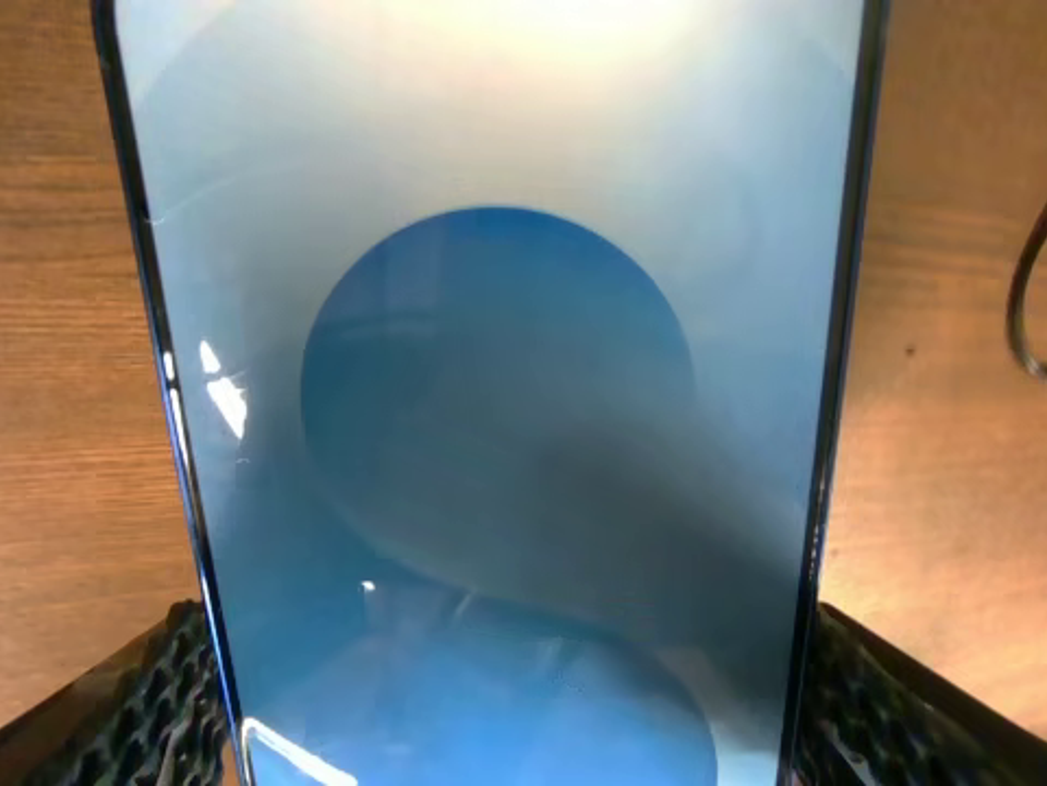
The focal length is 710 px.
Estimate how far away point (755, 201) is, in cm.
7.1
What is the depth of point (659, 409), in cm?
7.8
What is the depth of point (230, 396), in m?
0.077
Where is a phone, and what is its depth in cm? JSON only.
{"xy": [498, 206], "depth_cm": 7.1}
